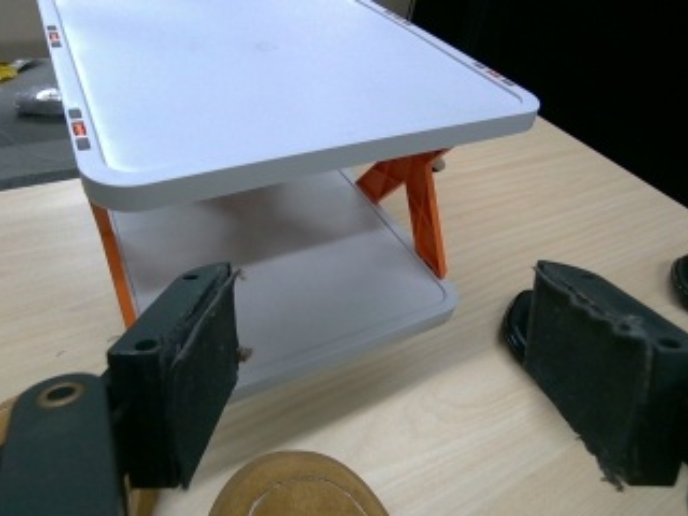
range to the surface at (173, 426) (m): 0.070
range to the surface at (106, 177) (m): 0.171
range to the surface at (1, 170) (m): 1.426
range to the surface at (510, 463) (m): 0.296
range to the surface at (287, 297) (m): 0.357
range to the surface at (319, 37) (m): 0.310
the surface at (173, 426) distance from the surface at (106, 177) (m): 0.131
